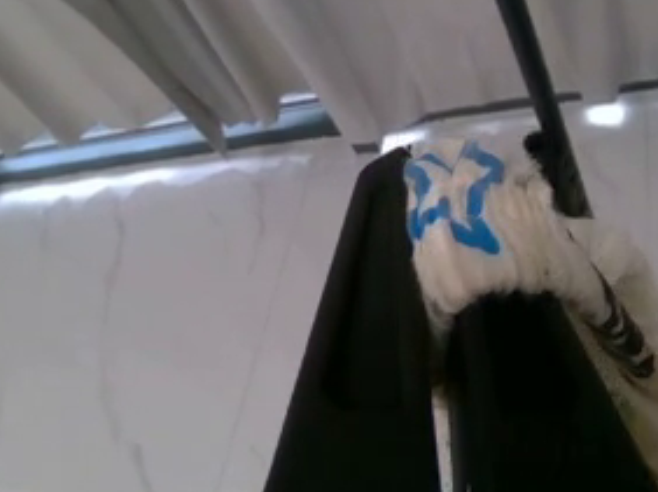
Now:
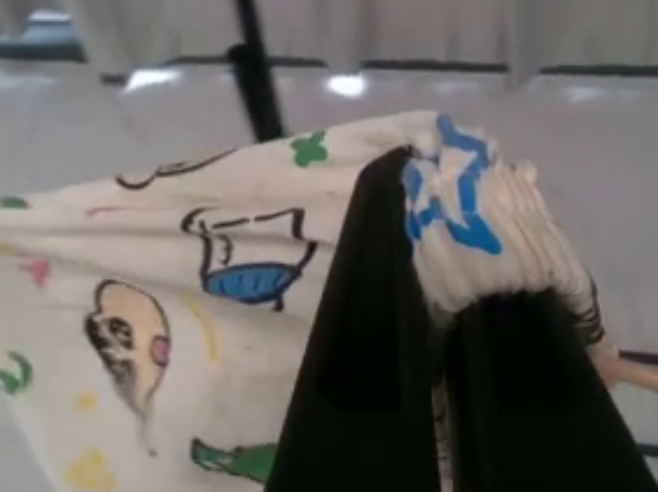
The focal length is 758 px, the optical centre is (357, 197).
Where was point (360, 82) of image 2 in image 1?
[620, 109]
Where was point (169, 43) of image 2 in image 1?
[414, 103]
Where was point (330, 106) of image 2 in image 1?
[590, 139]
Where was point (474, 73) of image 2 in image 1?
out of view
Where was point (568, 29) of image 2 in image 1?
out of view
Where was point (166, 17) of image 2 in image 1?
[408, 78]
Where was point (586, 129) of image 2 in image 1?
out of view
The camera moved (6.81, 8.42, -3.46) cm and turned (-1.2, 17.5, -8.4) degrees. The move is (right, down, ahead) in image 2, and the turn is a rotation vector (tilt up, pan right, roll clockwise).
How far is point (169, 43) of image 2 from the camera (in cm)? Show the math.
Match in image 1: (414, 103)
Lens distortion: small
Corrected for the turn = (414, 103) rotated by (1.2, -17.5, 8.4) degrees = (195, 77)
Disparity in y = 77 - 43 = 34 px
Pixels from centre = 77 - 197 = -120 px
Depth = (focal length * move down - pixels from centre * move ahead) / disparity = (758 * 8.42 - (-120) * (-3.46)) / 34 = (6382.36 - 415.2) / 34 = 5967.16 / 34 = 175.5 cm
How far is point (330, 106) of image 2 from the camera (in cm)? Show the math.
Match in image 1: (590, 139)
Lens distortion: small
Corrected for the turn = (590, 139) rotated by (1.2, -17.5, 8.4) degrees = (359, 143)
Disparity in y = 143 - 106 = 37 px
Pixels from centre = 143 - 197 = -54 px
Depth = (focal length * move down - pixels from centre * move ahead) / disparity = (758 * 8.42 - (-54) * (-3.46)) / 37 = (6382.36 - 186.84) / 37 = 6195.52 / 37 = 167.4 cm
